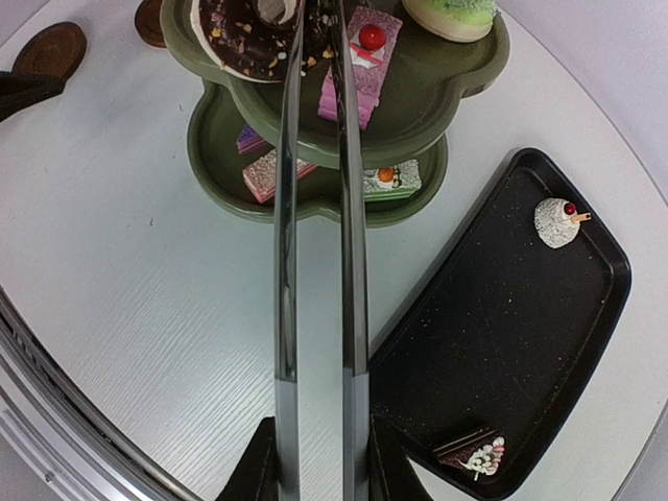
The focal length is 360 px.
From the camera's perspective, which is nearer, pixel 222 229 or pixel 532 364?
pixel 222 229

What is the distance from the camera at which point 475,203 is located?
0.348m

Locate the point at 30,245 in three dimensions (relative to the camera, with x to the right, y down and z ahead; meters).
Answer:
(-0.304, -0.006, 0.283)

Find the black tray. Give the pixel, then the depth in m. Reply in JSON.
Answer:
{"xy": [501, 313], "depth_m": 0.338}

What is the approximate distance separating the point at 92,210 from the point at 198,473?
10.73 inches

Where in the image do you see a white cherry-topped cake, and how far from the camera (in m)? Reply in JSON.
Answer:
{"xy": [556, 220], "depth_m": 0.330}

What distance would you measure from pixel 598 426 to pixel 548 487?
10.6 centimetres

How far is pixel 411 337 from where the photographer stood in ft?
1.056

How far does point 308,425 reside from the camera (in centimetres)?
30.1

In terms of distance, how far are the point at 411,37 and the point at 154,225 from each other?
264 mm

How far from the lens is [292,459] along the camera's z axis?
0.241 ft

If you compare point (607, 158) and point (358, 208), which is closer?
point (358, 208)

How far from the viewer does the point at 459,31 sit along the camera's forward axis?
19.1 cm

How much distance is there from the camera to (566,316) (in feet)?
1.147

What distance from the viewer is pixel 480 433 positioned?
1.002 ft

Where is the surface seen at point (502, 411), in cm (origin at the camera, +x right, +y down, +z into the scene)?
(18.8, 17.1, 32.6)

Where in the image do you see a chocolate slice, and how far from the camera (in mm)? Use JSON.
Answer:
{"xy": [475, 451], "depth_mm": 284}

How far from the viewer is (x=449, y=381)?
0.322 m

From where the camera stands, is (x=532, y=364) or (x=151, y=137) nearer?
(x=151, y=137)

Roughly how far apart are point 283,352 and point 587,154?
1.632ft
